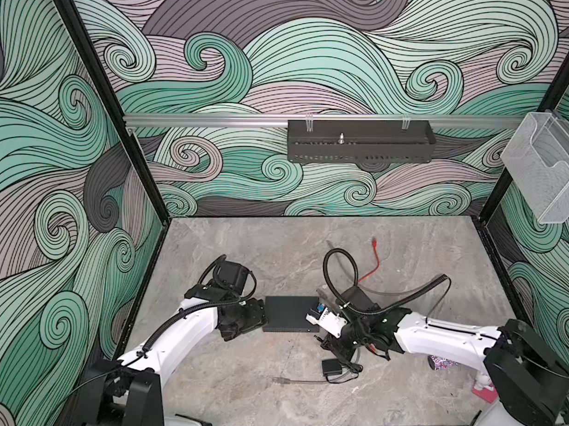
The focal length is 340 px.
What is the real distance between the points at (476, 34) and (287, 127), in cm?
52.5
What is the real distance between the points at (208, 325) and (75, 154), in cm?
57.2
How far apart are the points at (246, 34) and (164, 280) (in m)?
0.744
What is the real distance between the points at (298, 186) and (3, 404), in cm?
93.0
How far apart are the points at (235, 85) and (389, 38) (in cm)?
42.2
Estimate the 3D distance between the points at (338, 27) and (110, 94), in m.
0.628
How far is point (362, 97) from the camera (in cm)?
95.2
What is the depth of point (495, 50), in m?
0.859
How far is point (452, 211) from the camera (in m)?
1.289
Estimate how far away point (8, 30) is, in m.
0.633
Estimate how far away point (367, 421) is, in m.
0.804
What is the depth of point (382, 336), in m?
0.646
